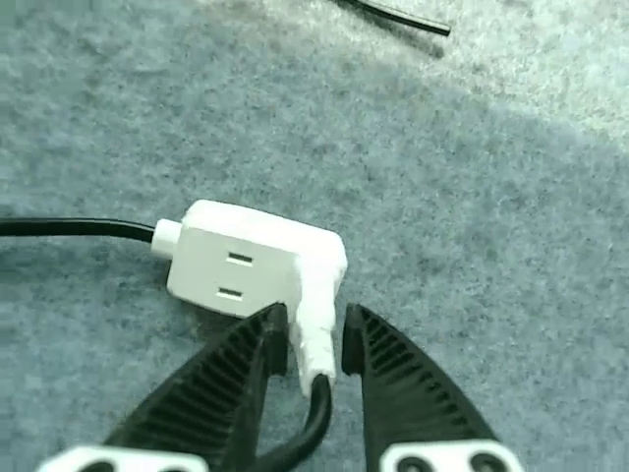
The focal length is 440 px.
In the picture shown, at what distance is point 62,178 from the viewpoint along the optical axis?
0.140 metres

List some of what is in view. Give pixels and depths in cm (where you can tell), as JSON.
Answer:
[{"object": "white plug", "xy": [319, 285], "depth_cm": 12.0}, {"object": "black cord", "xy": [69, 228]}, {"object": "white outlet socket", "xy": [241, 261], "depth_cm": 13.2}]

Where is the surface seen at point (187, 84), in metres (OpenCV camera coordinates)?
(-0.045, -0.050, 0.146)

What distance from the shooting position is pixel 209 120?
147mm

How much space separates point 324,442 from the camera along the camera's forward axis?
0.154m

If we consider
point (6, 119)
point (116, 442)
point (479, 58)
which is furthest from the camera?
point (479, 58)

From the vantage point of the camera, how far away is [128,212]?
0.469 ft

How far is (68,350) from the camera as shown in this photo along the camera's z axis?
0.458 feet

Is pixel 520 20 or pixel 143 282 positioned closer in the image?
pixel 143 282

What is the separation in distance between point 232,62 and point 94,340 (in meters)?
0.101

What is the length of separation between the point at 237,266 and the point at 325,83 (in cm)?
7.1

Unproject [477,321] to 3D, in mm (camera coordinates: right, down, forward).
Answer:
(56, 31, 164)

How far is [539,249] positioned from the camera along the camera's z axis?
16.9 centimetres

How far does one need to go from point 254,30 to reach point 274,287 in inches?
3.42

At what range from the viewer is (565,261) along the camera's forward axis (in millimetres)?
171

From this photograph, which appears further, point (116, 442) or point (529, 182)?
point (529, 182)

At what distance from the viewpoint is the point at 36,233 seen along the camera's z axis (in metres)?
0.132

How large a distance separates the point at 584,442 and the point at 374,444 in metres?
0.137
